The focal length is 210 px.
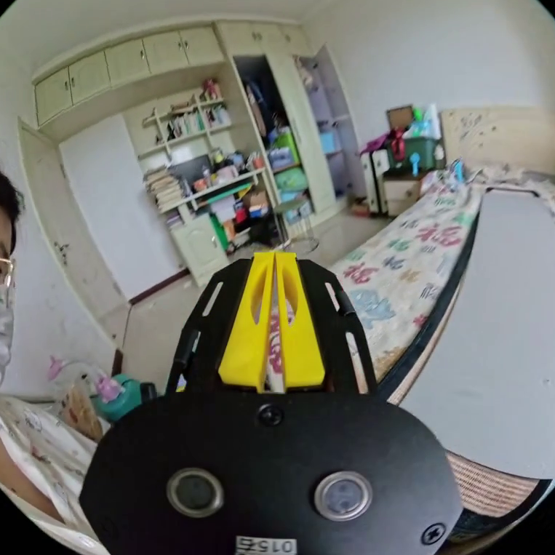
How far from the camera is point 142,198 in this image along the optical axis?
7.859 ft

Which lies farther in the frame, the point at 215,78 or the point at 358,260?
the point at 215,78

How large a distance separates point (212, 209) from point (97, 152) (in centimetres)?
199.7

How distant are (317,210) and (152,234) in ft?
8.550

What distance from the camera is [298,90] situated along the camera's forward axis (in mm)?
2393

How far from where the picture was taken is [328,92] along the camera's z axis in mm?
2608

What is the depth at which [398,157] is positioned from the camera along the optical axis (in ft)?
7.149

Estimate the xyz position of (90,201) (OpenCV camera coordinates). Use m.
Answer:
(-2.616, -1.000, 2.003)

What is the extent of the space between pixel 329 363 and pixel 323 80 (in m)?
4.270

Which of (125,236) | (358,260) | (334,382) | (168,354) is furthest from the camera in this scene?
(125,236)

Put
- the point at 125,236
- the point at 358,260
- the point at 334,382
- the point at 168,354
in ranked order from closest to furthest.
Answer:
the point at 334,382
the point at 358,260
the point at 168,354
the point at 125,236

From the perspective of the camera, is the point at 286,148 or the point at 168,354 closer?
the point at 168,354

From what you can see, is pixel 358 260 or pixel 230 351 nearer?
pixel 230 351

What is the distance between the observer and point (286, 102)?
93.10 inches

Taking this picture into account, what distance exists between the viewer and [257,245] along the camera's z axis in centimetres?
313.5

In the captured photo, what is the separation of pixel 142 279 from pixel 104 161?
6.106ft

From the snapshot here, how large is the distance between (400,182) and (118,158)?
3839mm

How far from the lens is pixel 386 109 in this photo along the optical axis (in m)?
2.204

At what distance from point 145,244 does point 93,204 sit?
100.5 cm

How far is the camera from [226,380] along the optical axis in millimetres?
62

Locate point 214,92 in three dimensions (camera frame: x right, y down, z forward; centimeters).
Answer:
(-95.2, -282.2, 224.7)

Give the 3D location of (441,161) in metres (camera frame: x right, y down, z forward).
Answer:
(2.087, -1.388, 1.829)

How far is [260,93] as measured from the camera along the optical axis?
227.4cm
